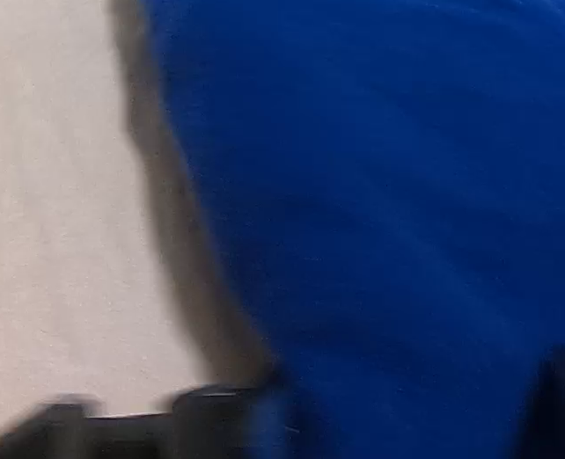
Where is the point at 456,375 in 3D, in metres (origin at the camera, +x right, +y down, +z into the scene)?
(0.036, 0.031, 0.133)

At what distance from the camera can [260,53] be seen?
0.180 meters

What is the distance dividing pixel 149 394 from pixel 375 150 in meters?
0.082

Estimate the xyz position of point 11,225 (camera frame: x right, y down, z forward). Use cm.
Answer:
(-7.8, 0.0, 17.7)

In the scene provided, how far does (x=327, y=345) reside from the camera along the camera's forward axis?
0.134 metres

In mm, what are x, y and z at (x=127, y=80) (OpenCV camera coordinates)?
(-58, -53, 232)

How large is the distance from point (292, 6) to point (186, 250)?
0.084 meters

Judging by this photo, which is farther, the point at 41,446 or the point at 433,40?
the point at 433,40

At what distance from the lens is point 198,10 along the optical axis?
0.196 meters

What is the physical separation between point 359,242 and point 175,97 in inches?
2.96

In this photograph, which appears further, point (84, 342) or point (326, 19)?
point (326, 19)

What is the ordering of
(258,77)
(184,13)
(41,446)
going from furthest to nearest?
1. (184,13)
2. (258,77)
3. (41,446)

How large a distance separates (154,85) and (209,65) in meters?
0.060

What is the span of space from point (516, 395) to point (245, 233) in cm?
7.0

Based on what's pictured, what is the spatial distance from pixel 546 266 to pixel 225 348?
84 mm

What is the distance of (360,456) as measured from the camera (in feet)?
0.401

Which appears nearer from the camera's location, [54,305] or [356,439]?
[356,439]

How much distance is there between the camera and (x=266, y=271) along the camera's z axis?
146mm

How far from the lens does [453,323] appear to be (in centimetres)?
13.8

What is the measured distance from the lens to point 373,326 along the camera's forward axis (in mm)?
136

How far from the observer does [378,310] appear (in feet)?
0.453

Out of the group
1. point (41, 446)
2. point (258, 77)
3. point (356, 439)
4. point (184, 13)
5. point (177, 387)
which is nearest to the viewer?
point (41, 446)

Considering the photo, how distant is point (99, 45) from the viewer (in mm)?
246
